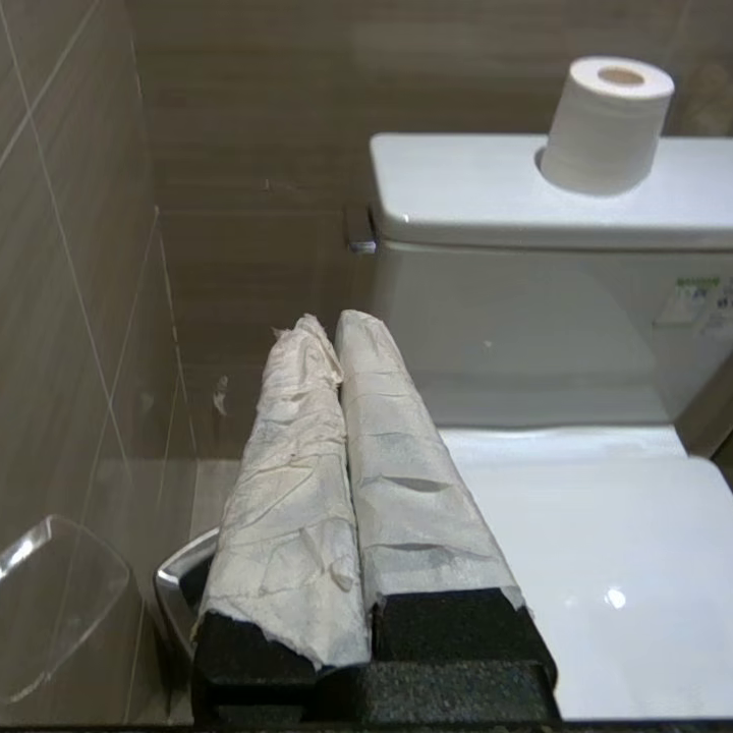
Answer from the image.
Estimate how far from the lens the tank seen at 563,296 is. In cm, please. 66.7 cm
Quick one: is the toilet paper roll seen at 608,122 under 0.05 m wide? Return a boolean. false
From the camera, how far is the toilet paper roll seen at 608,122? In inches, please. 23.5 in
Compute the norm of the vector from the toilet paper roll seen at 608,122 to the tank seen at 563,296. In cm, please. 16.7 cm
